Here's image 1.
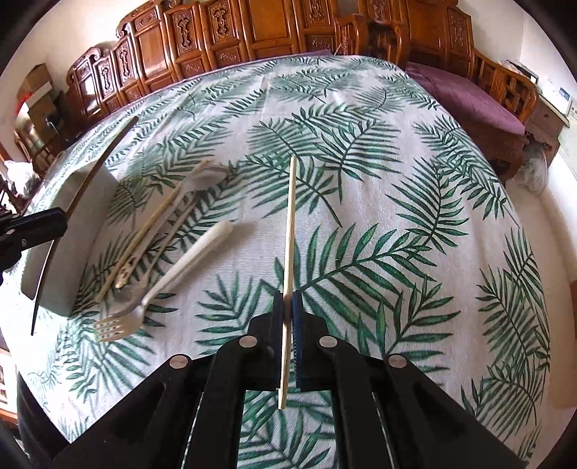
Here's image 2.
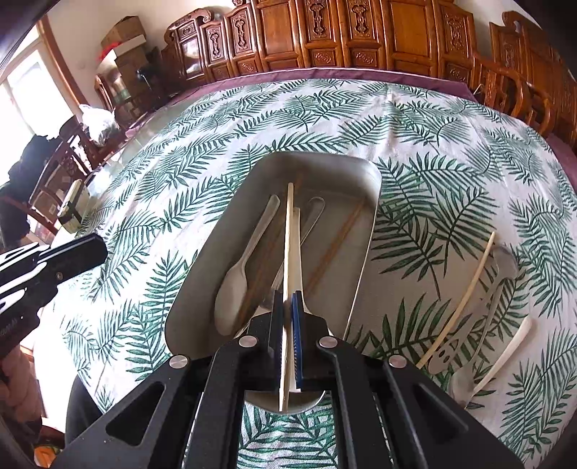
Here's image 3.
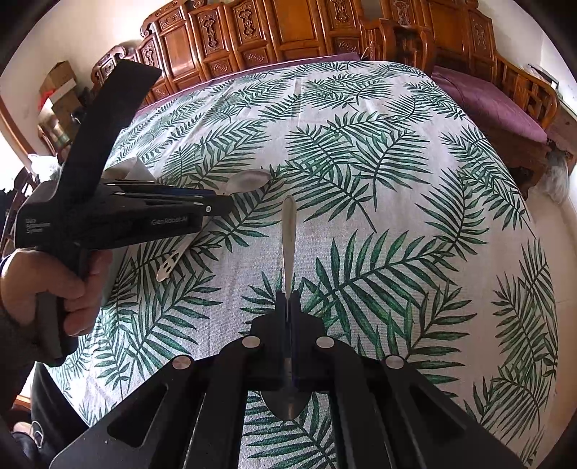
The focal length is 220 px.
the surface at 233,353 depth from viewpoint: 7.1cm
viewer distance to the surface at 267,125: 29.1cm
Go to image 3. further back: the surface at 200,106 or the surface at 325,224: the surface at 200,106
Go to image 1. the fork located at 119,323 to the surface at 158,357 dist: 5.5cm
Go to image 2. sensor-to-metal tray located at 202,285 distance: 17.0cm
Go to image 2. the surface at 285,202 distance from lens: 24.1cm
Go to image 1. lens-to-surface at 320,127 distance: 23.0cm
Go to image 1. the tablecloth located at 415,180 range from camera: 17.6cm
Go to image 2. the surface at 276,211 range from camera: 23.8cm
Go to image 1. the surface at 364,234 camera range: 15.7cm
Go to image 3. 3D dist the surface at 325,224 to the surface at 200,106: 44.5cm
